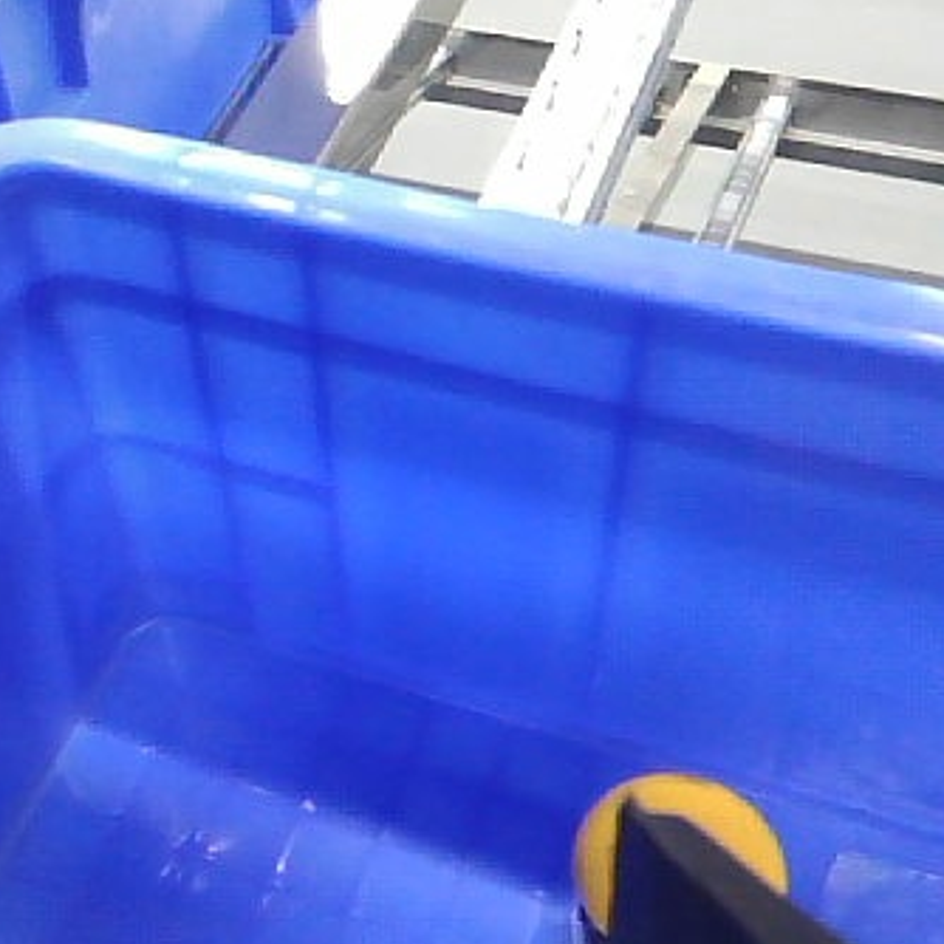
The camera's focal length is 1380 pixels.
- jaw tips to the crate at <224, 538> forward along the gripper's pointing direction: 8.9 inches
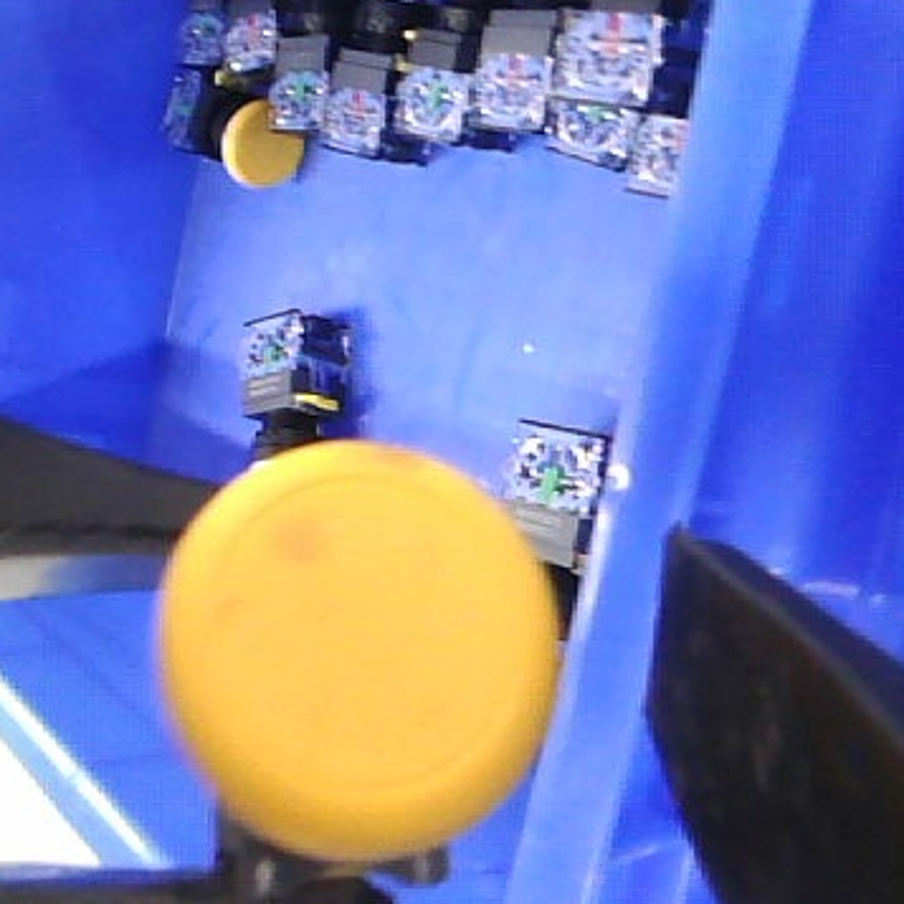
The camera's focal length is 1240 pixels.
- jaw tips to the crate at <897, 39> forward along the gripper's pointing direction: 3.1 inches
